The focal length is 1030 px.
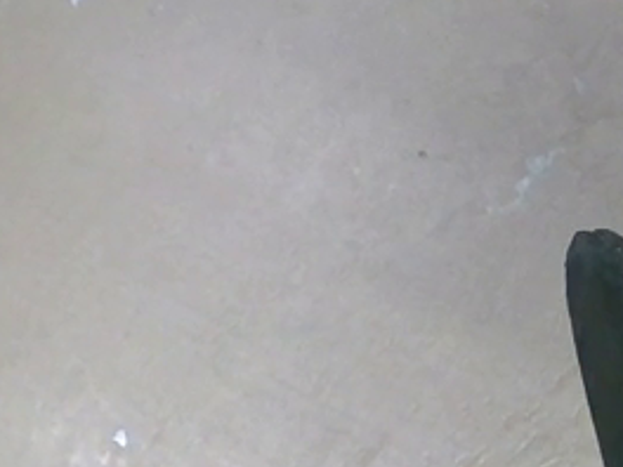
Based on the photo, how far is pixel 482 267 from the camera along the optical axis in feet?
1.044

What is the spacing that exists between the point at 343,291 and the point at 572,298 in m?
0.182

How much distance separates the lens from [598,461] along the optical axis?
299 millimetres

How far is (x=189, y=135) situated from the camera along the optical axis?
0.360 m

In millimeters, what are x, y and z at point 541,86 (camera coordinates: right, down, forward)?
(72, -46, 320)

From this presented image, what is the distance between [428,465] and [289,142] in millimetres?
113

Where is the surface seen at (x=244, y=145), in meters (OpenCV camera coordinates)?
(-0.023, -0.031, 0.352)

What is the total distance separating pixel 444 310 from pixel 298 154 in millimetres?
72

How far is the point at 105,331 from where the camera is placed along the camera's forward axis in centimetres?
36.0

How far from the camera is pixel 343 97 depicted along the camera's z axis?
34.2 centimetres

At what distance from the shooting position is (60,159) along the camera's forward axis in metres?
0.378

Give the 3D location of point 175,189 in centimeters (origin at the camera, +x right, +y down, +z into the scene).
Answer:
(-4.8, -1.6, 35.9)

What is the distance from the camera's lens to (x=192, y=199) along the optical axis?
356 mm

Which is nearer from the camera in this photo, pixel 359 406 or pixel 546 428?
pixel 546 428

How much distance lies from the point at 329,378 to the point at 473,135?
0.089 m

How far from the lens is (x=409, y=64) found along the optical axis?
336 millimetres

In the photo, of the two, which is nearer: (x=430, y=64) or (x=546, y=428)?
(x=546, y=428)

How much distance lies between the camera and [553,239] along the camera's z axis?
1.022ft

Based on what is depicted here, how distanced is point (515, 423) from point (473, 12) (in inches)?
5.09

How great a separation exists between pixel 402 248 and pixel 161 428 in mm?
101
